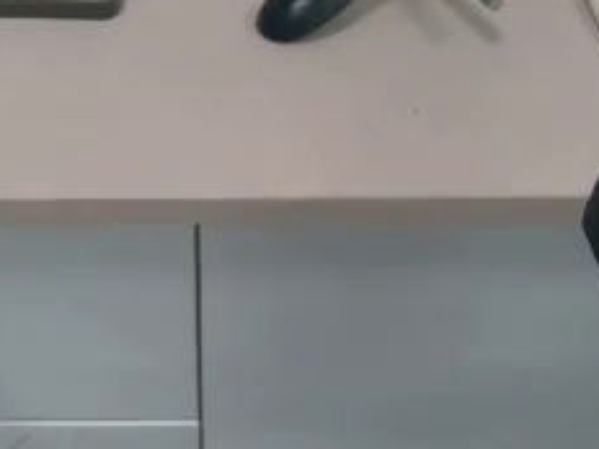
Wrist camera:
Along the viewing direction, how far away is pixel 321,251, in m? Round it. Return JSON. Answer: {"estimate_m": 0.42}
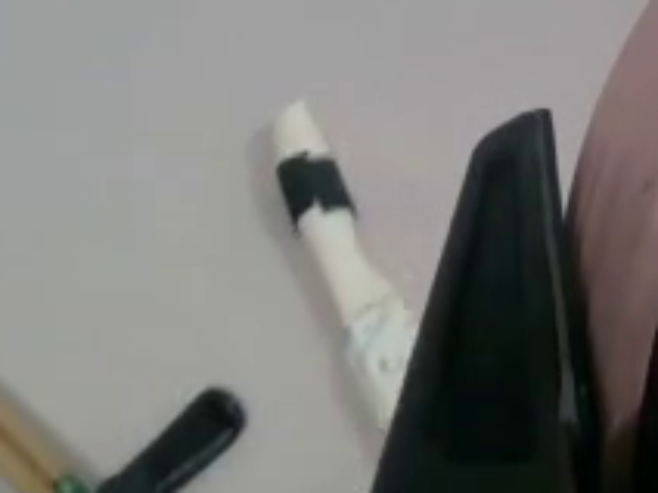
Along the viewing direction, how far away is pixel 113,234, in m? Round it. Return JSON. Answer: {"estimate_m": 0.38}
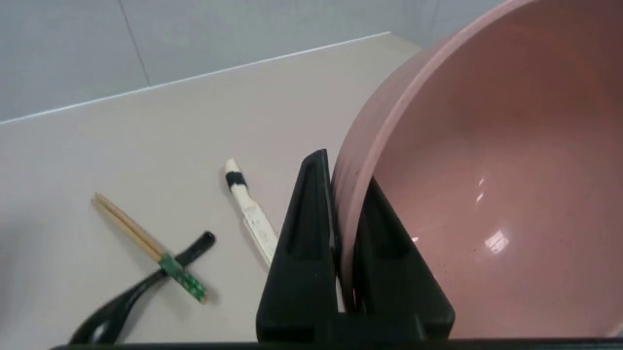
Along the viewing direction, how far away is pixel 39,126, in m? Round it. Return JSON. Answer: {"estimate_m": 0.50}
